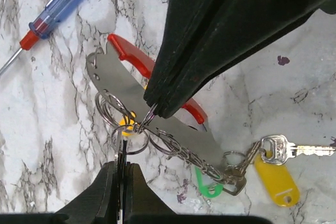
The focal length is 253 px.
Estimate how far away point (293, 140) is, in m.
0.210
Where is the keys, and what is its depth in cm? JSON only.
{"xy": [281, 148], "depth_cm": 21.4}
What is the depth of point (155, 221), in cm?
3.3
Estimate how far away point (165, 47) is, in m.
0.097
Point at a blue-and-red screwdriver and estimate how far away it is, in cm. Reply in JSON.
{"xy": [49, 18], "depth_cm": 28.6}
